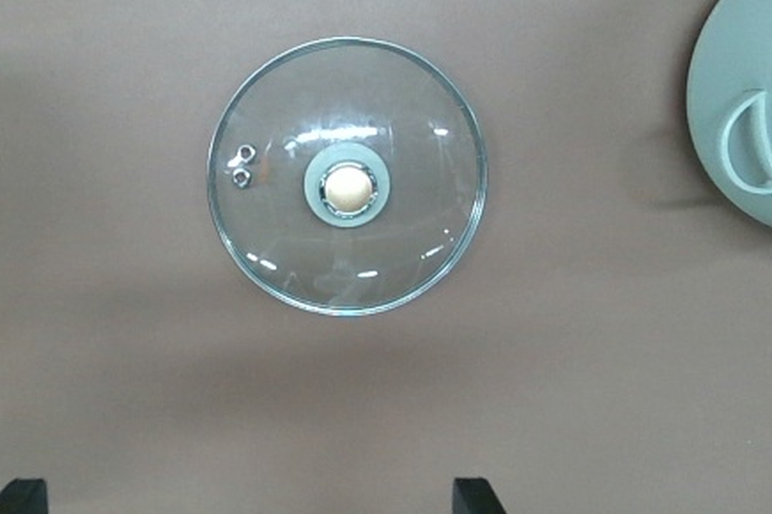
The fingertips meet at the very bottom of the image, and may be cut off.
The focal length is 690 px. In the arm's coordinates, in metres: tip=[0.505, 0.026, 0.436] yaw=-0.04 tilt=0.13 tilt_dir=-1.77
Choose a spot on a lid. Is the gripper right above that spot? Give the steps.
Lid: pixel (347, 163)
Spot straight below the gripper: (294, 198)
Offset right in the image ≈ 0.045 m
Offset up in the image ≈ 0.033 m
Image right, in the arm's axes = (cos(yaw), sin(yaw)) = (cos(-0.04), sin(-0.04)) = (0.999, -0.040)
Image up, in the arm's axes = (-sin(yaw), cos(yaw)) = (0.040, 0.999)
Move = offset right × image right + offset up × image up = 0.045 × (0.999, -0.040) + 0.033 × (0.040, 0.999) = (0.046, 0.031) m
Goal = tip + move = (0.505, 0.026) + (0.046, 0.031) = (0.551, 0.057) m
Length of the move = √(0.046² + 0.031²) = 0.055 m
Lined up (within 0.02 m)? 0.055 ≥ 0.02, so no
